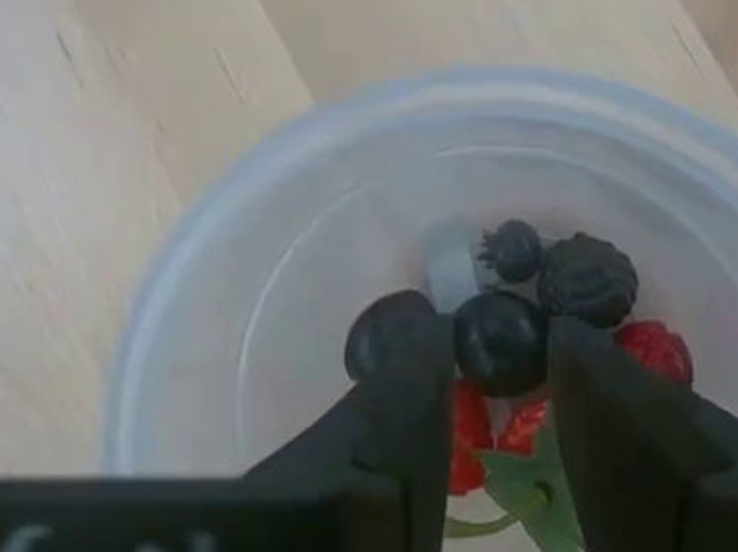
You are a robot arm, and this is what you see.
In the pointing direction, the distance still to close between the jaws and the dark fruit at (590,281) is 3.0 centimetres.
The side-to-side move that centers the gripper on the dark fruit at (590,281) is 1.9 centimetres to the right.
The axial distance from the jaws to the dark berry at (511,256) is 4.0 centimetres.
